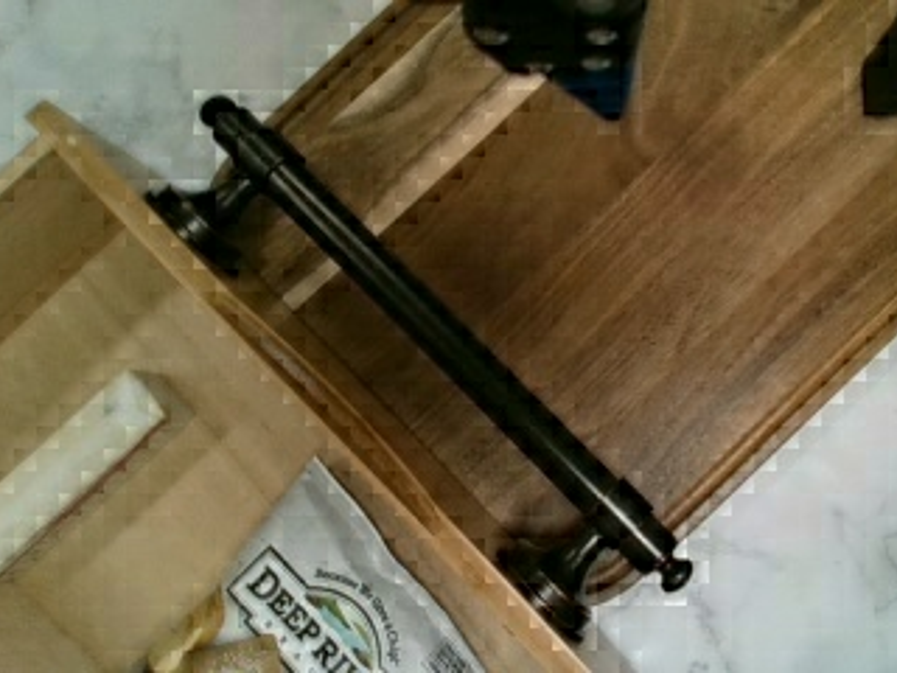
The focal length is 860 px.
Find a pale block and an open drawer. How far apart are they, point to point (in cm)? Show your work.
Pale block: at (63, 464), depth ~ 39.4 cm
Open drawer: at (175, 486), depth ~ 43.0 cm
Difference in the image plane ~ 3.8 cm
Depth difference = 43.0 - 39.4 = 3.6 cm
Total distance = sqrt(difference in the image plane**2 + depth difference**2) = sqrt(3.8**2 + 3.6**2) = 5.2 cm
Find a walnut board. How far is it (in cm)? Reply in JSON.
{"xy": [713, 264], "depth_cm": 45.3}
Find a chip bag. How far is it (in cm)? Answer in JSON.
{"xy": [334, 601], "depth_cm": 39.5}
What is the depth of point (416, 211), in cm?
46.3
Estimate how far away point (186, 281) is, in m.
0.360
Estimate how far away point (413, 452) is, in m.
0.401
